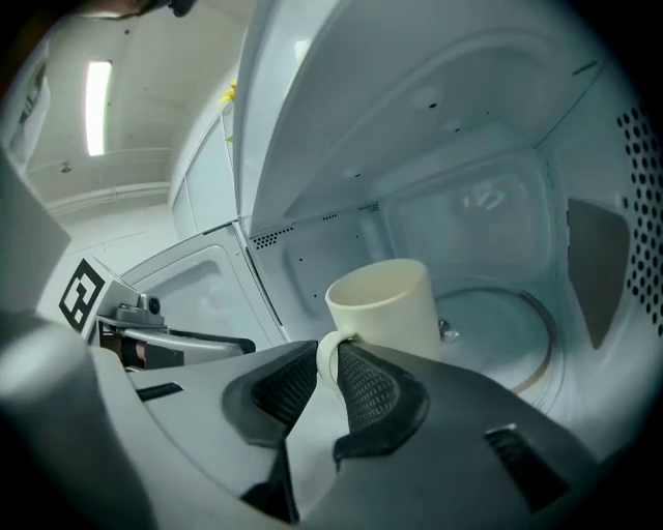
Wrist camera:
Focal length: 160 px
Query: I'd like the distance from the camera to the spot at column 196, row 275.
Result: Estimated at 17.1 cm.
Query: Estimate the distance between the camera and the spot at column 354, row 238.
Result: Looks like 29.8 cm.
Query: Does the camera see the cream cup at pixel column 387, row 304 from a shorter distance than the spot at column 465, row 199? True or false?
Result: True.
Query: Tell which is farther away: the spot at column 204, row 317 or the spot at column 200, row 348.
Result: The spot at column 204, row 317 is further.
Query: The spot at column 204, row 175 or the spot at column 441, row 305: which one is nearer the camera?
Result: That would be the spot at column 441, row 305.
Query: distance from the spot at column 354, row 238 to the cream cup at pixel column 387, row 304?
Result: Approximately 21.7 cm.
